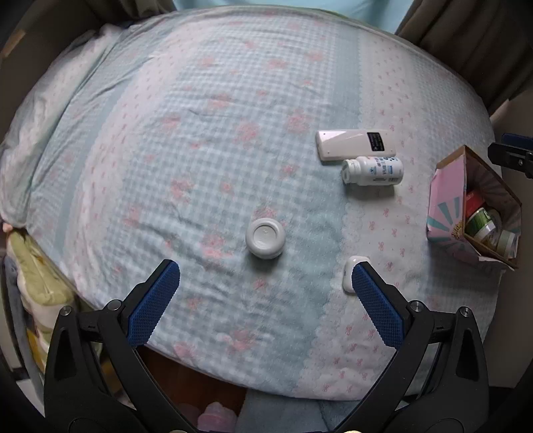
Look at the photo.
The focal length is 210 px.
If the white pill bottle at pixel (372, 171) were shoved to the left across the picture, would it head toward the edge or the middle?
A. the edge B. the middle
B
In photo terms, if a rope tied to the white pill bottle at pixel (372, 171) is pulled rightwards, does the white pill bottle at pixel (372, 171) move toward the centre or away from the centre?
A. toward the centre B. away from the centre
B
